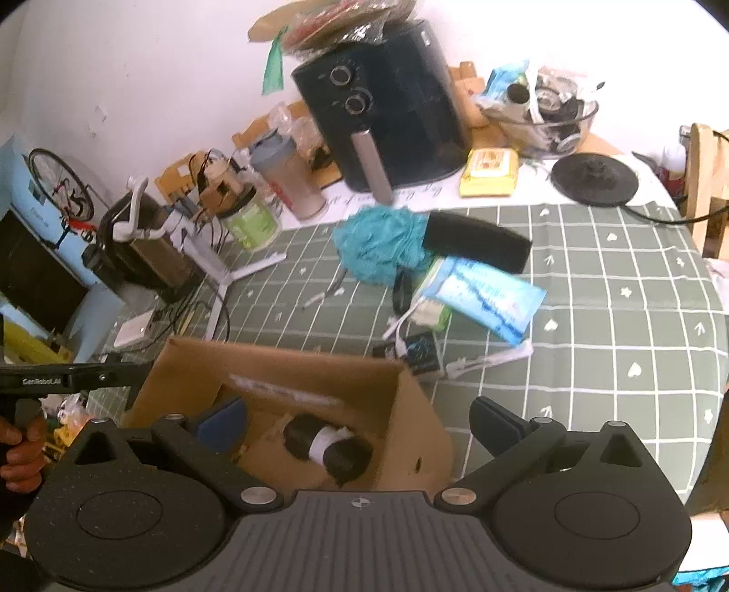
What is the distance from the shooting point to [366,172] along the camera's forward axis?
51.3cm

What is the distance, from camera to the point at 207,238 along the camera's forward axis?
2.770ft

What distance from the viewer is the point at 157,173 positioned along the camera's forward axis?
1.322 m

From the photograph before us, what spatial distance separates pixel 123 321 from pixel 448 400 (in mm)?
888

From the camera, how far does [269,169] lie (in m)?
0.554

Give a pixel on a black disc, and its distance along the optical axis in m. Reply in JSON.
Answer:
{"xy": [592, 177], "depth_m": 0.407}

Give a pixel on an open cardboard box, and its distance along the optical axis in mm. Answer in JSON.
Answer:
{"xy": [410, 410], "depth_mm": 192}

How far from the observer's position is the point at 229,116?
38.66 inches

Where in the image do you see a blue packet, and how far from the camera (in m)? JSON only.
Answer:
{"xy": [487, 296], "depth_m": 0.359}

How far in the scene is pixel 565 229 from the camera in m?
0.395

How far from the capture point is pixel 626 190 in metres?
0.368

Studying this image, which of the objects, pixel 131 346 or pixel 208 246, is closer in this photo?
pixel 208 246

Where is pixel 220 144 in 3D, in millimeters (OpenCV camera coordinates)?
(-530, -654, 1099)

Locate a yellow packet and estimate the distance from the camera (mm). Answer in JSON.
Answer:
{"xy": [489, 170], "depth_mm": 476}

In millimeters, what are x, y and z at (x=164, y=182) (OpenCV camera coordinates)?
(-926, -633, 1330)

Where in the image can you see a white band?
[317, 446]

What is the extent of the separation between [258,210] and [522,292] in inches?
19.91

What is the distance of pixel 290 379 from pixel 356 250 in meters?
0.214

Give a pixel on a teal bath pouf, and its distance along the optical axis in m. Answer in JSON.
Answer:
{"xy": [377, 246], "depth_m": 0.405}

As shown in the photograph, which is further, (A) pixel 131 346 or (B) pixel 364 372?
(A) pixel 131 346

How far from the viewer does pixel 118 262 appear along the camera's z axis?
0.567 meters

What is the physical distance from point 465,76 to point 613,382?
71.3cm

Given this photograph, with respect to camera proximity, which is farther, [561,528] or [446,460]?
[446,460]
